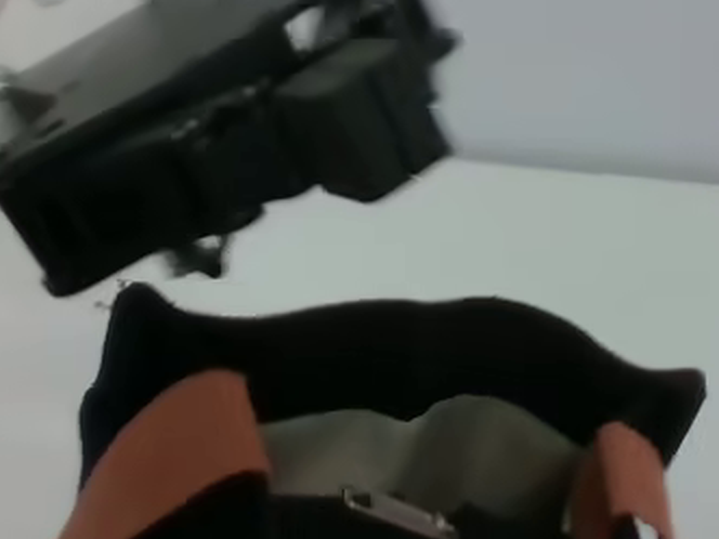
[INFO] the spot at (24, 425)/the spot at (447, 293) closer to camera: spot at (24, 425)
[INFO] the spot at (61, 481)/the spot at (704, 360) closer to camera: spot at (61, 481)
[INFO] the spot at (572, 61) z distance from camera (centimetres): 80.0
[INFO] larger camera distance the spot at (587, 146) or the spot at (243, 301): spot at (587, 146)
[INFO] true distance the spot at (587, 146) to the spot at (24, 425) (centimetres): 41.8
